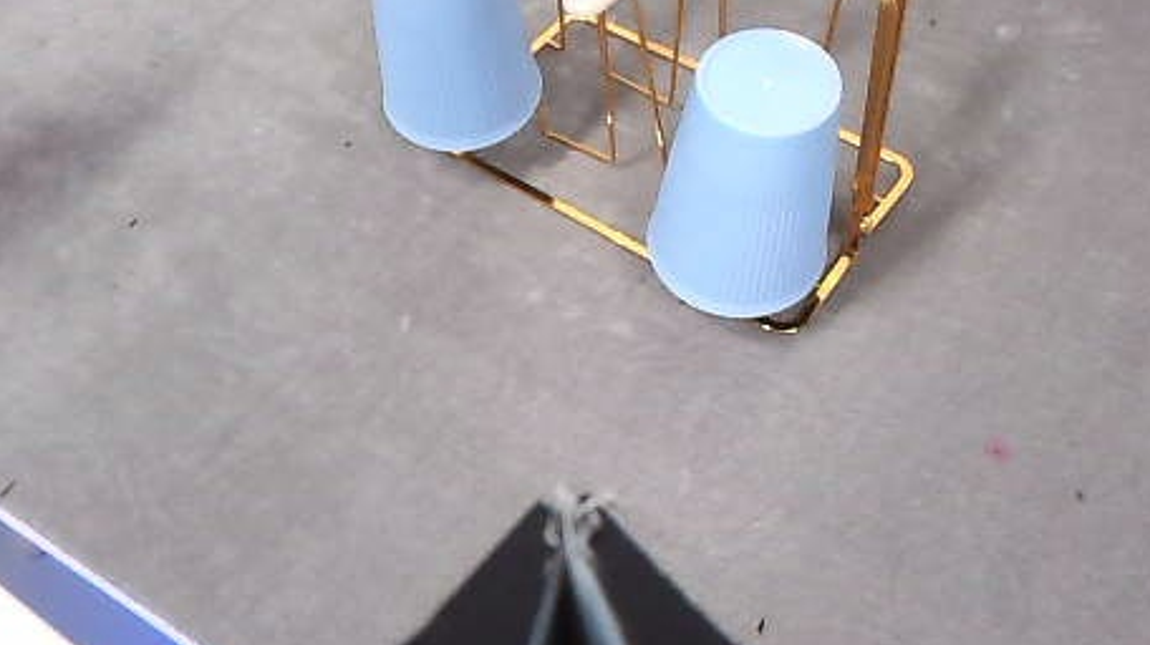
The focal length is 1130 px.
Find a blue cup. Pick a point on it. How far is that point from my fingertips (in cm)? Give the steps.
Where the fingertips would meet: pixel (576, 528), depth ~ 13.4 cm
Blue cup: pixel (460, 71), depth ~ 51.4 cm
Forward = object depth - fingertip depth = 51.4 - 13.4 = 38.0 cm
Right of the fingertips ~ -5.3 cm
Down from the fingertips ~ -13.3 cm
Distance = sqrt(forward**2 + right**2 + down**2) = sqrt(38.0**2 + (-5.3)**2 + (-13.3)**2) = 40.6 cm
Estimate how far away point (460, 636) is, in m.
0.095
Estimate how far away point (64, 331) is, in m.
0.573
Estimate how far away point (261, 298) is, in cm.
57.6
